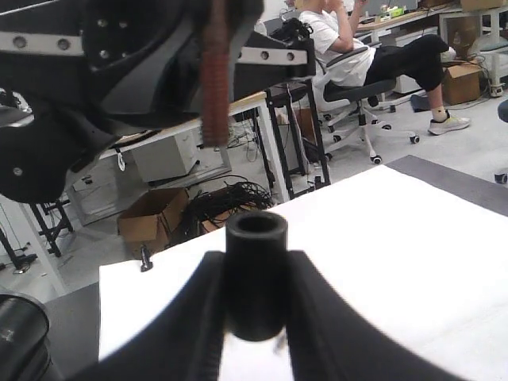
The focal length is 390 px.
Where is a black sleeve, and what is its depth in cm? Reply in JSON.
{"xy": [255, 271], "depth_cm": 10.4}
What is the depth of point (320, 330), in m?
0.077
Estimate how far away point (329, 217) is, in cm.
69.2
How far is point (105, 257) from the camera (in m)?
2.132
